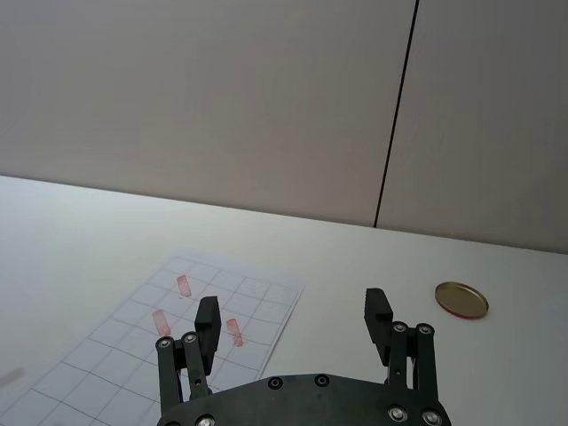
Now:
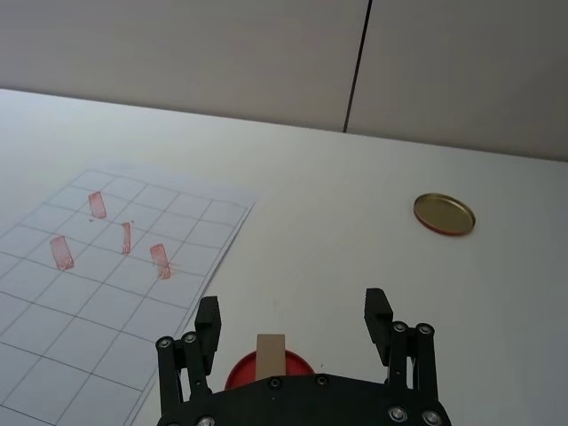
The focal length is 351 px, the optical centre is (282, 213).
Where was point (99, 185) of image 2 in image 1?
[184, 270]
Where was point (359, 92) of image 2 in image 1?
[387, 197]
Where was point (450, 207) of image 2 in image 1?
[466, 294]
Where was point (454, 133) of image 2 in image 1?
[469, 229]
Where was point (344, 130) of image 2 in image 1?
[375, 225]
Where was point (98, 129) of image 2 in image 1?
[180, 223]
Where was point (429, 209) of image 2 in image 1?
[448, 295]
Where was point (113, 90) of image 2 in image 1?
[190, 192]
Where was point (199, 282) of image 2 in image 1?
[265, 350]
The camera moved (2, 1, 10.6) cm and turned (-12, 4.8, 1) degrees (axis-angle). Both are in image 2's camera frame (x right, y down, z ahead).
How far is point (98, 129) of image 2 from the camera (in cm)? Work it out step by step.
In image 1: (180, 223)
Lens distortion: small
Without the rotation = (180, 223) rotated by (12, -4.8, -1) degrees = (145, 150)
Parallax in x = 145 - 98 = 47 px
Pixels from centre = 145 - 282 = -137 px
Depth = (focal length * move right - pixels from centre * move ahead) / parallax = (351 * 2 - (-137) * 10.6) / 47 = (702 - (-1452.2)) / 47 = 2154.2 / 47 = 45.8 cm
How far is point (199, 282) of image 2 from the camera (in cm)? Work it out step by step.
In image 1: (265, 350)
Lens distortion: small
Without the rotation = (265, 350) rotated by (12, -4.8, -1) degrees = (239, 272)
Parallax in x = 239 - 199 = 40 px
Pixels from centre = 239 - 282 = -43 px
Depth = (focal length * move right - pixels from centre * move ahead) / parallax = (351 * 2 - (-43) * 10.6) / 40 = (702 - (-455.8)) / 40 = 1157.8 / 40 = 28.9 cm
